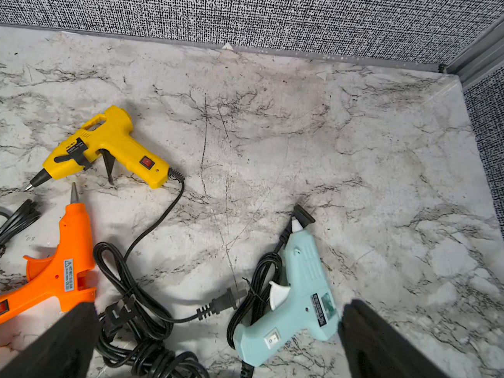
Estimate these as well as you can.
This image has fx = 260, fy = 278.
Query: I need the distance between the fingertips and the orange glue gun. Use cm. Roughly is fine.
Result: 24
